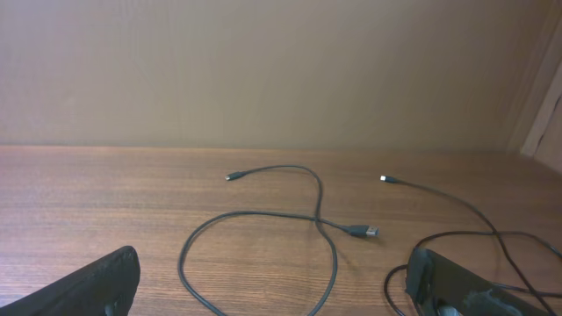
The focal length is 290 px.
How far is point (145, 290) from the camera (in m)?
0.303
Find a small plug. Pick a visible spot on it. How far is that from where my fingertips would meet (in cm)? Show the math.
Where the fingertips would meet: pixel (277, 262), depth: about 9.5 cm
Small plug: pixel (360, 231), depth: about 37.7 cm
Ahead = object depth - fingertip depth = 37.7 - 9.5 = 28.2 cm
Right of the fingertips: about 11.0 cm
Down from the fingertips: about 6.3 cm
Distance = sqrt(ahead^2 + right^2 + down^2) = sqrt(28.2^2 + 11.0^2 + 6.3^2) = 30.9 cm
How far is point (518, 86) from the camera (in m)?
0.591
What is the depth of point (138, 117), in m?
0.628
